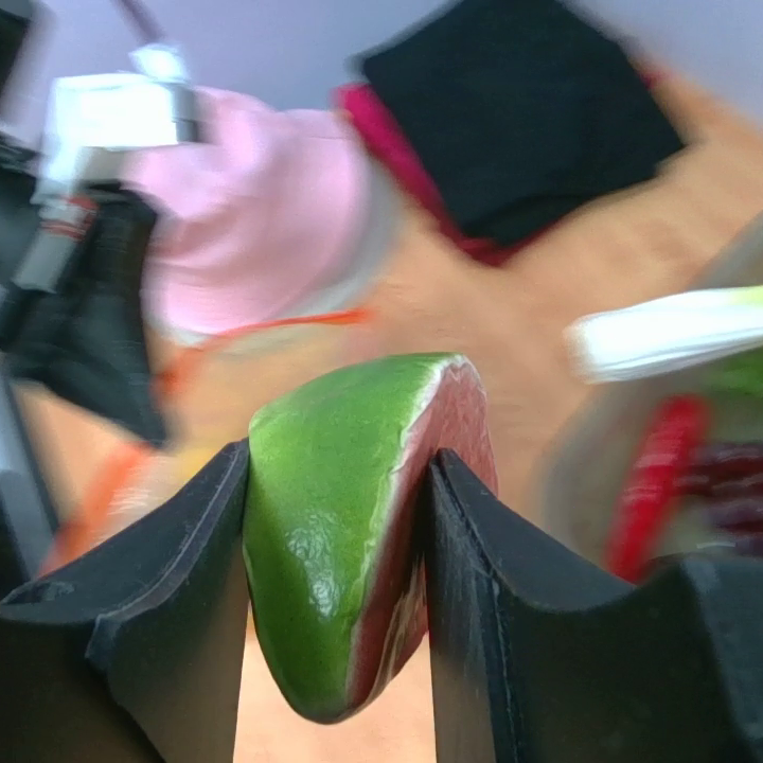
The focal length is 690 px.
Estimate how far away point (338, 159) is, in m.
0.606
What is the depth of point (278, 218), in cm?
57.5
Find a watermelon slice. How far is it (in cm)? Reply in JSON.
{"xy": [351, 556], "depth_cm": 11.2}
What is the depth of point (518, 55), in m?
0.637
